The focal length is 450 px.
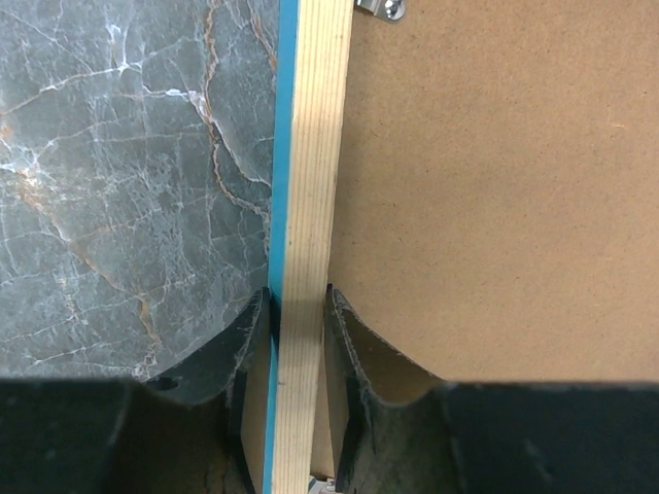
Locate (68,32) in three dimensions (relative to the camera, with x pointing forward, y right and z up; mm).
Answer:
(109, -67, 55)

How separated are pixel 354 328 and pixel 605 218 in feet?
0.421

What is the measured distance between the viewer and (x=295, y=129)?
12.1cm

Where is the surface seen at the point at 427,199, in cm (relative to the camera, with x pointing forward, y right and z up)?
(15.2, 3.3, 1.6)

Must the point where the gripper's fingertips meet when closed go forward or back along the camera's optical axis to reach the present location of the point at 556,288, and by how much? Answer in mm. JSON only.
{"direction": "forward", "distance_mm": 36}

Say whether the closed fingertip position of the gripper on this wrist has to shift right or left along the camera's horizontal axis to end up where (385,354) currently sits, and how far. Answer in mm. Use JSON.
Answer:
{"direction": "right", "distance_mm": 22}

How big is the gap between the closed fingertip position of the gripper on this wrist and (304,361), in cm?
2.1

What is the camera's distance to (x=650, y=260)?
196 mm

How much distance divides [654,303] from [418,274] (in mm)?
124

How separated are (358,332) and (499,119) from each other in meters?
0.091

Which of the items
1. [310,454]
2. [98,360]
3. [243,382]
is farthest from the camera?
[310,454]

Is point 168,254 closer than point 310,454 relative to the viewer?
Yes

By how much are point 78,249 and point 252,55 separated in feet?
0.253

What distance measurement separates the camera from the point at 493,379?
0.194 m

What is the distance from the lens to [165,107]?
0.123m

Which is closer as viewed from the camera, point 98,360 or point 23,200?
point 23,200

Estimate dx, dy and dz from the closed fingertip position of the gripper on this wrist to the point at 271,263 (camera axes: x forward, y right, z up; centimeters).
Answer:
(-0.3, -0.9, 1.2)

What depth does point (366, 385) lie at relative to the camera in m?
0.072

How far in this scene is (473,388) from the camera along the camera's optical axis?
0.115 ft

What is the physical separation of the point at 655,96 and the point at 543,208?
0.180 feet

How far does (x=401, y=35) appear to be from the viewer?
0.130m

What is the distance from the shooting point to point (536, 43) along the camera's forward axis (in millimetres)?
142

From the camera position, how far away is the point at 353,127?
136 mm

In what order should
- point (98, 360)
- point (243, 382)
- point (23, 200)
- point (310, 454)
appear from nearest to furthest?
point (243, 382) → point (23, 200) → point (98, 360) → point (310, 454)

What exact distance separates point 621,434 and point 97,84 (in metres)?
0.130

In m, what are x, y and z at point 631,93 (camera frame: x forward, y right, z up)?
(0.161, 0.105, 0.054)

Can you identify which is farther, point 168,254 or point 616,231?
point 616,231
